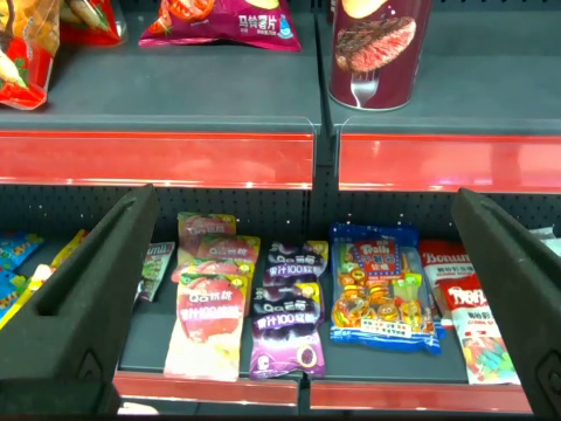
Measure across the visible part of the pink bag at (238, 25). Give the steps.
Real size ≈ 14.8 cm
Endpoints: (150, 25), (293, 25)
Size in the image = 293 - 150 = 143 px
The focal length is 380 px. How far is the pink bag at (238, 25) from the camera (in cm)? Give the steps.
Distance from the camera = focal length × real size / size in the image = 380 × 14.8 / 143 = 39.3 cm
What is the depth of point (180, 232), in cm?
73.8
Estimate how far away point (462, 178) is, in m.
0.267
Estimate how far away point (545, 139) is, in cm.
25.5
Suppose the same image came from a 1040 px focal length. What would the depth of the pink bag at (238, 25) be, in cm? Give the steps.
Distance from the camera = focal length × real size / size in the image = 1040 × 14.8 / 143 = 107.6 cm
